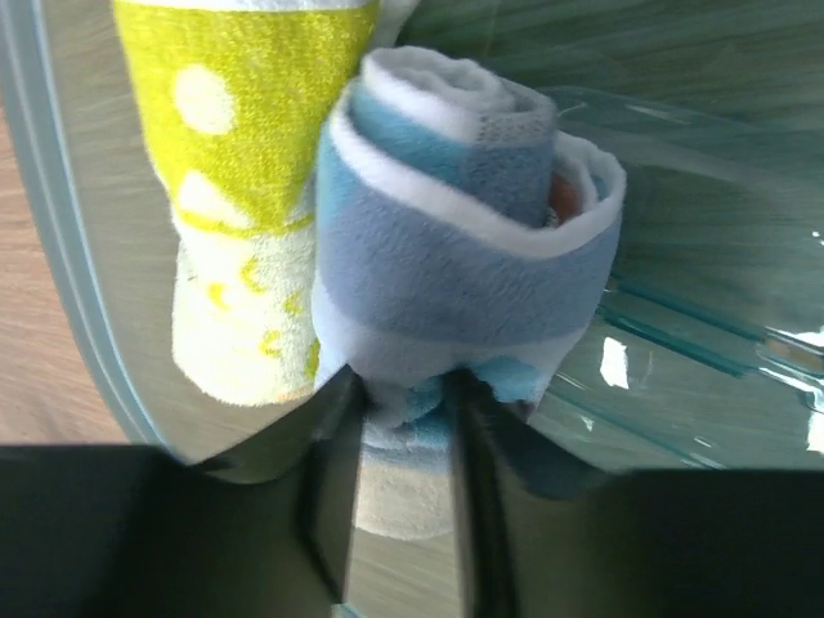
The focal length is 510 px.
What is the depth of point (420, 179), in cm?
10.3
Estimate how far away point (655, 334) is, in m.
0.156
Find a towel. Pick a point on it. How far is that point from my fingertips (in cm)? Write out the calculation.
Where the fingertips would meet: pixel (404, 369), depth: about 14.9 cm
Towel: pixel (451, 267), depth: about 11.0 cm
Forward = object depth - fingertip depth = 11.0 - 14.9 = -3.9 cm
Right of the fingertips: about 1.1 cm
Down from the fingertips: about -2.7 cm
Total distance = sqrt(forward^2 + right^2 + down^2) = sqrt((-3.9)^2 + 1.1^2 + (-2.7)^2) = 4.9 cm
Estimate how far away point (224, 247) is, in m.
0.151
